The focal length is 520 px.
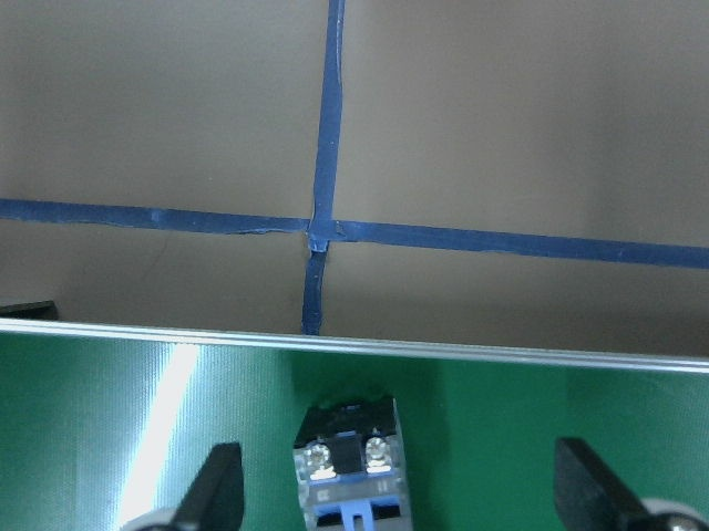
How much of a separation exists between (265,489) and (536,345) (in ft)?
0.47

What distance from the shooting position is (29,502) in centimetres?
17.7

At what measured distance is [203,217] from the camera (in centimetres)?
24.8

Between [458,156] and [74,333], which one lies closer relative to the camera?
[74,333]

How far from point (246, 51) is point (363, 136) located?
6.9 cm

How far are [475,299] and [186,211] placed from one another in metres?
0.14

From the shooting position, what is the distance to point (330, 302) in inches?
9.73

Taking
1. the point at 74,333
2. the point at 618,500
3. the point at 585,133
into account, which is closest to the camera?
the point at 618,500

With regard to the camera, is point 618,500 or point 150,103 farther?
point 150,103

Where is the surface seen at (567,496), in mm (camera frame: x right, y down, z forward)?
(56, 61, 136)

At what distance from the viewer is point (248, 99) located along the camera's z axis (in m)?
0.25

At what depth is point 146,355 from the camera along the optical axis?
177 mm

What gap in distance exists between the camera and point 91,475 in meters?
0.18

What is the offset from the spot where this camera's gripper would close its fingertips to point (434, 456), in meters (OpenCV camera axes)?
(0.015, 0.009, 0.019)

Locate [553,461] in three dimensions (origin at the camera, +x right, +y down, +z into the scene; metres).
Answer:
(0.068, 0.068, 0.178)

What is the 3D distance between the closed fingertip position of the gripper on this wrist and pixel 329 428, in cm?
2.3

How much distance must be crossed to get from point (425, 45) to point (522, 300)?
0.427 ft

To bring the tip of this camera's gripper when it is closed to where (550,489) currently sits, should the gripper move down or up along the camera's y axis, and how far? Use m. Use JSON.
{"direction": "down", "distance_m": 0.020}

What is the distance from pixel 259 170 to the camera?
0.810 ft

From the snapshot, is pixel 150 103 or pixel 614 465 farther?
pixel 150 103

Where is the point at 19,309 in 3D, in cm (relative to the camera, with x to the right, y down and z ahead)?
(-15.1, 2.0, 23.0)

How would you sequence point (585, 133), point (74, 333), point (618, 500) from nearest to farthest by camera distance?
point (618, 500) < point (74, 333) < point (585, 133)

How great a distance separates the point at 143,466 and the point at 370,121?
0.572 feet

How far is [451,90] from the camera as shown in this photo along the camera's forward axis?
246 mm

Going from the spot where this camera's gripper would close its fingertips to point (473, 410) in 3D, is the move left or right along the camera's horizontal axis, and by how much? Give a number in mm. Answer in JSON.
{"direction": "right", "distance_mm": 29}

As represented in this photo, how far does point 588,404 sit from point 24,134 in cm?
27.4

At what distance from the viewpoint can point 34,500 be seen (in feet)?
0.58
